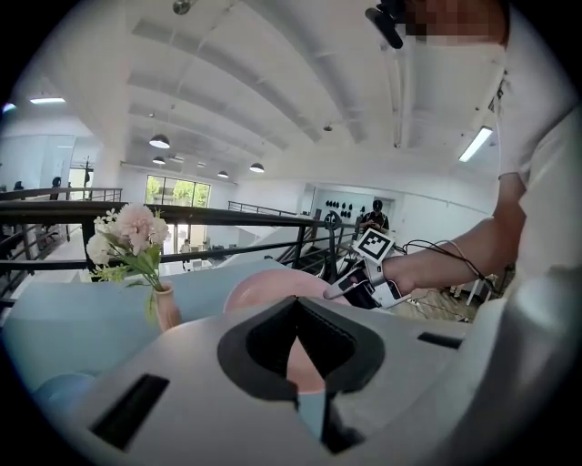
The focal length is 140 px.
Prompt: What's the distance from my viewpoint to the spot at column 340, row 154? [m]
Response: Roughly 4.02 m

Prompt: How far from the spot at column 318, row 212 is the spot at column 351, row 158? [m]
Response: Roughly 2.04 m

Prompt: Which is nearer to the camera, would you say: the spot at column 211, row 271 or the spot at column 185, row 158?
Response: The spot at column 211, row 271

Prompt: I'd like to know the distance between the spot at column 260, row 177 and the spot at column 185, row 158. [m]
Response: Roughly 3.29 m

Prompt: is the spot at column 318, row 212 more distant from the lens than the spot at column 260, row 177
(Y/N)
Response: N

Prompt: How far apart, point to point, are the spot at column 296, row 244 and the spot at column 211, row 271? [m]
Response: Roughly 0.86 m

